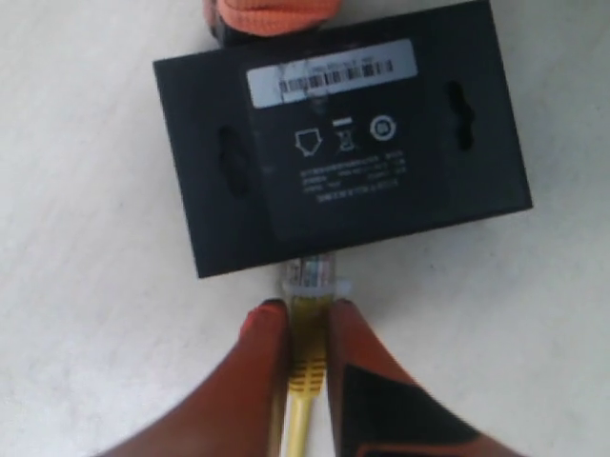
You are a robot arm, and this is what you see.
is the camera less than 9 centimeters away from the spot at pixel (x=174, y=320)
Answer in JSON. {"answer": false}
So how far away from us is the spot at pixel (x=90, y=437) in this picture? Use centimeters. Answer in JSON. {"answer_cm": 12.8}
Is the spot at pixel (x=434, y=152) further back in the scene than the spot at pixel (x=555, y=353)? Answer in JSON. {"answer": false}
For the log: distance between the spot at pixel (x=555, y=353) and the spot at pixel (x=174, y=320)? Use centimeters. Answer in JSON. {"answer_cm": 10.9}
